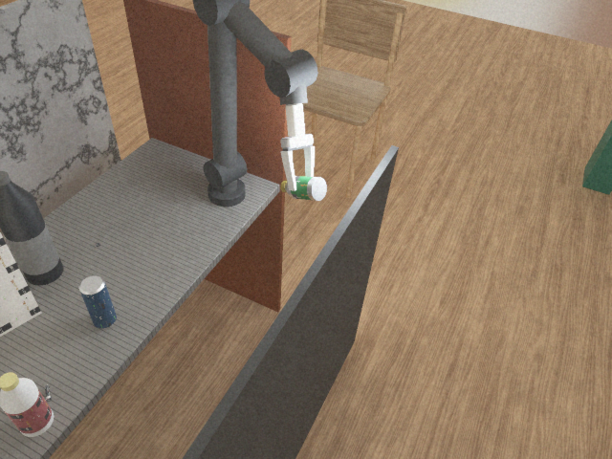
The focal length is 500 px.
Q: How far from the camera would you say the bottle at (x=28, y=233) is? Measure in m.
A: ~1.1m
Q: which is deeper the spot at pixel (x=85, y=214) or the can at (x=98, y=301)
A: The spot at pixel (x=85, y=214)
Q: Is the spot at pixel (x=10, y=167) less than 0.8m from the camera? (yes/no)
A: No
Q: For this image, is the spot at pixel (x=90, y=429) less than 4m away from the camera? (yes/no)
A: Yes
Q: Depth reading at the spot at pixel (x=253, y=295)? Measure in m.
A: ~2.0m
